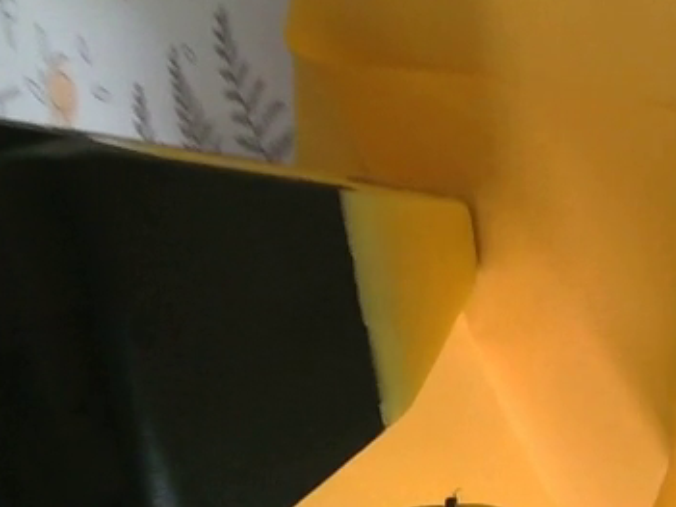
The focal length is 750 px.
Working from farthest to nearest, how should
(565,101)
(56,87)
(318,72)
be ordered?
(56,87), (318,72), (565,101)

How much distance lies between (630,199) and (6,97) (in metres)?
0.19

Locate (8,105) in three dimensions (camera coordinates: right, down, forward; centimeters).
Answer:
(-9.8, -4.5, 24.0)

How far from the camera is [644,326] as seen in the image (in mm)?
116

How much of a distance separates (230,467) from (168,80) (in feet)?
0.36

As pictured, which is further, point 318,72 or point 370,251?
point 318,72

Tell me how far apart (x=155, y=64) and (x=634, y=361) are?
0.13 m

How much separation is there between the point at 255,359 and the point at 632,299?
0.198 feet

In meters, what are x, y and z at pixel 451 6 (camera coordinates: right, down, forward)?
(0.019, -0.042, 0.127)

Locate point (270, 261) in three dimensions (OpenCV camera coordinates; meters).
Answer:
(-0.008, 0.001, 0.098)

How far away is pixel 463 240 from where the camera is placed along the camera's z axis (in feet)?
0.43

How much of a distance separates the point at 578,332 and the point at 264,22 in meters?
0.09

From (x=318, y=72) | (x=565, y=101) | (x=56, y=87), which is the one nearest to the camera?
(x=565, y=101)

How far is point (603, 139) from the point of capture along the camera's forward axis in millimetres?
114

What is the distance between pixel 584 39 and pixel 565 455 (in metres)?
0.07

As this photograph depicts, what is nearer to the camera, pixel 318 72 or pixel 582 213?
pixel 582 213

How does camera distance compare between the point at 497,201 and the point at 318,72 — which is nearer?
the point at 497,201

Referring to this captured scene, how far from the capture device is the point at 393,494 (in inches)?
6.60

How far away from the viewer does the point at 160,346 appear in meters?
0.10

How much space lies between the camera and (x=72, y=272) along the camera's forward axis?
95 mm

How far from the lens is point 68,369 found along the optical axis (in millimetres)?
97

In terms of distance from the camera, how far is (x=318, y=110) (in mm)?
154

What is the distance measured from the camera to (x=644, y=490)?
124 mm
